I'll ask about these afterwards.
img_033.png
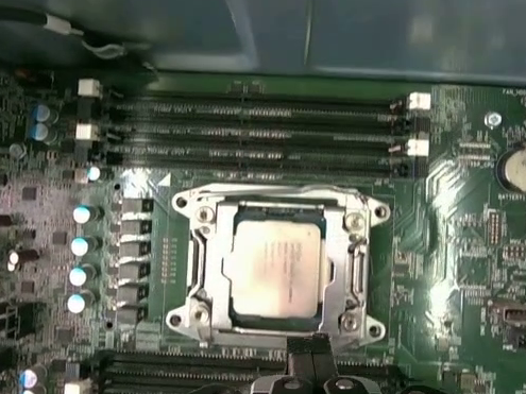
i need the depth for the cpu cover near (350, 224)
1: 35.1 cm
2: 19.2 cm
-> 2
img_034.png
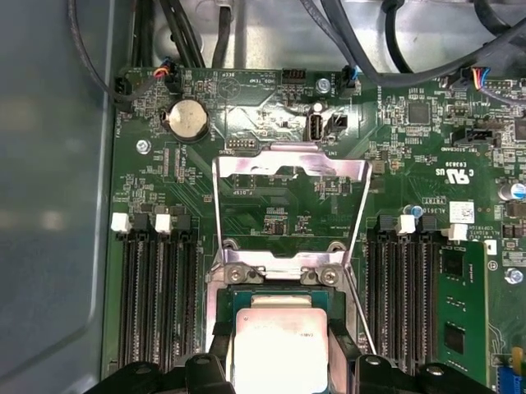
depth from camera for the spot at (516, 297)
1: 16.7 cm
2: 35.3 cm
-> 1
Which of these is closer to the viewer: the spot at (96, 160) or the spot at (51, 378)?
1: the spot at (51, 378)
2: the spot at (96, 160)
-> 1
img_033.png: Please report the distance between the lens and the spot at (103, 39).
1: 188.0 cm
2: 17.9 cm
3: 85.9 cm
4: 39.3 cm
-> 2
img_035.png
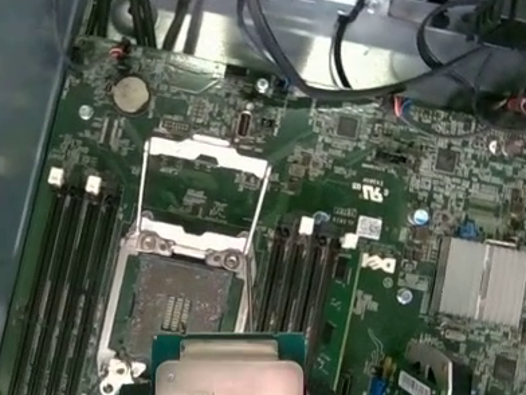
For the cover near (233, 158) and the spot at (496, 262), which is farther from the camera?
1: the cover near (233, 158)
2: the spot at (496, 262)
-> 2
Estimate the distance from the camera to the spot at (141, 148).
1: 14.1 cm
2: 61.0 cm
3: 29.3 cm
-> 3
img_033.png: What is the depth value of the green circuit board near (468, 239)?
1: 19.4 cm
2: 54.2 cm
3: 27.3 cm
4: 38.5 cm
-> 1
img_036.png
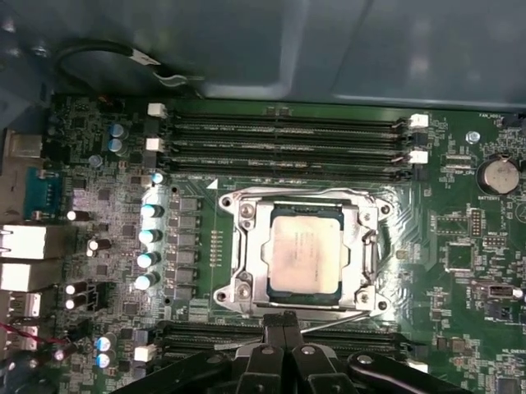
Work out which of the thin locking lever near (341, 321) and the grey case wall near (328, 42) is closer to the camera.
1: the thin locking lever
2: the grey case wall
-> 2
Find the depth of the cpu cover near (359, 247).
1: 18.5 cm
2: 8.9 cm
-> 1
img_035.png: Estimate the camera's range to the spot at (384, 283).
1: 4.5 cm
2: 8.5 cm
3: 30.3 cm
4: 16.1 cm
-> 3
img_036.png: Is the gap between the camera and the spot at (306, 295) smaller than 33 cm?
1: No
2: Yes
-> 2
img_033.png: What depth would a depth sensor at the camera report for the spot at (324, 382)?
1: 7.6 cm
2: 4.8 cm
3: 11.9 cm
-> 3
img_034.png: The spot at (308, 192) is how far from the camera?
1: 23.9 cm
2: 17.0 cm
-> 2
